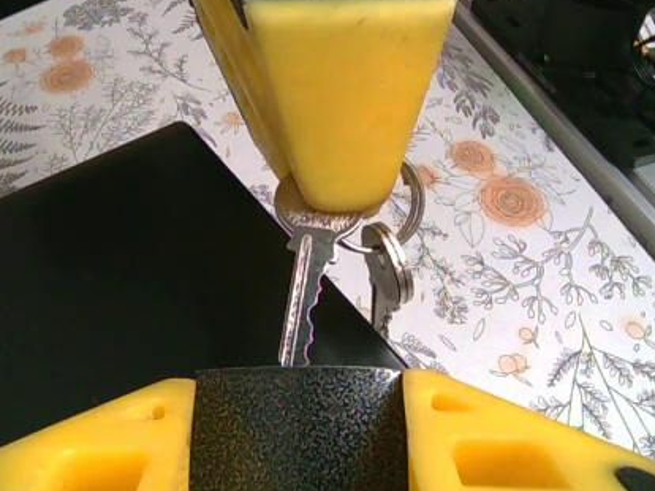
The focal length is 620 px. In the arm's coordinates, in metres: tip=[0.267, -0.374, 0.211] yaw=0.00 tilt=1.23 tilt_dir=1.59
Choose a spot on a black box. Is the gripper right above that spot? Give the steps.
Black box: pixel (73, 290)
Spot straight below the gripper: (295, 405)
Error right in the image: about -0.048 m
Error up in the image: about 0.035 m
Image right, in the arm's axes = (cos(yaw), sin(yaw)) = (cos(0.00), sin(0.00)) = (1.000, 0.000)
Image up, in the arm's axes = (-sin(yaw), cos(yaw)) = (0.000, 1.000)
Move = error right * image right + error up * image up = -0.048 * (1.000, 0.000) + 0.035 * (0.000, 1.000) = (-0.048, 0.035) m
Goal = tip + move = (0.267, -0.374) + (-0.048, 0.035) = (0.219, -0.339) m
Length of the move = sqrt((-0.048)^2 + 0.035^2) = 0.059 m
Lined up (within 0.02 m)? 0.059 >= 0.02, so no
